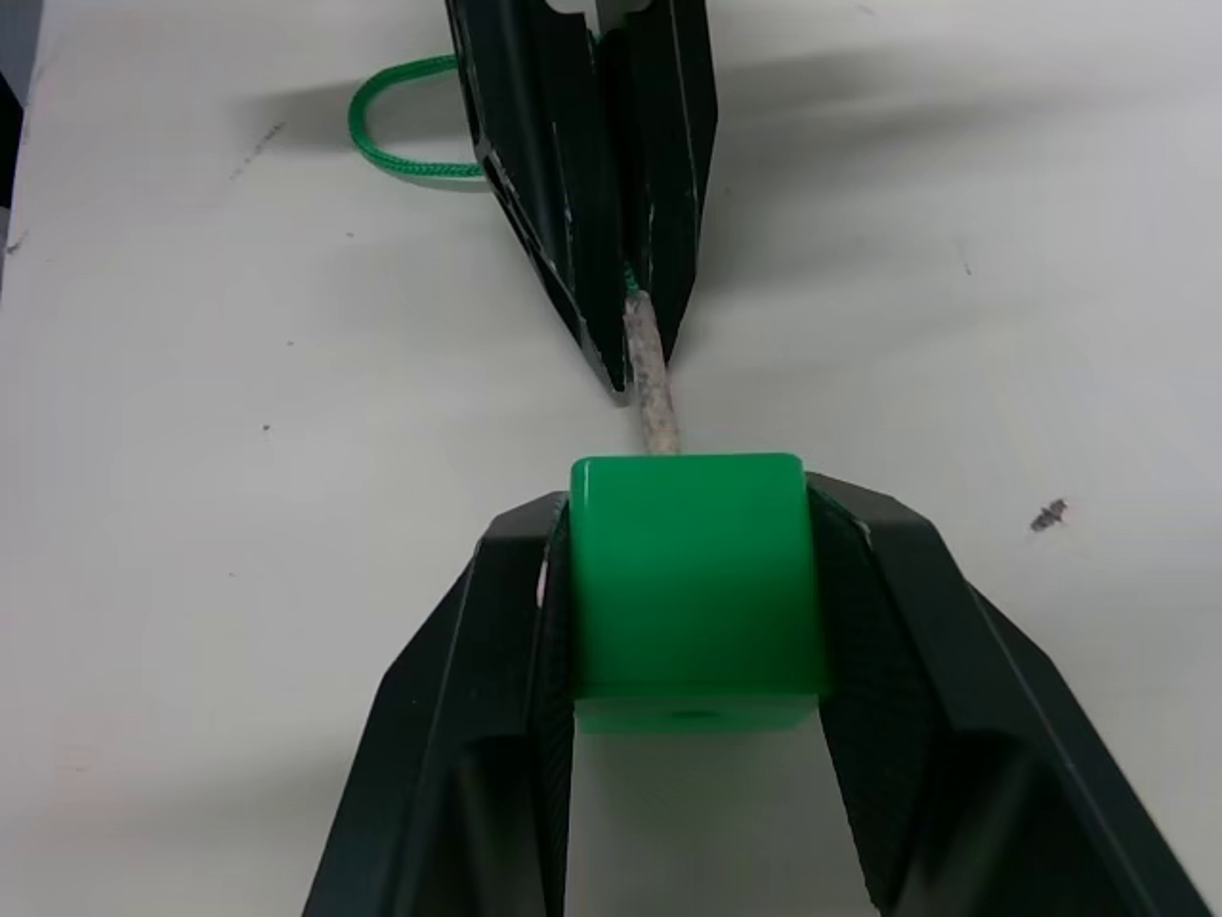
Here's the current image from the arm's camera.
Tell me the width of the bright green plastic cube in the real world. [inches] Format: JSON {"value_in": 1.0}
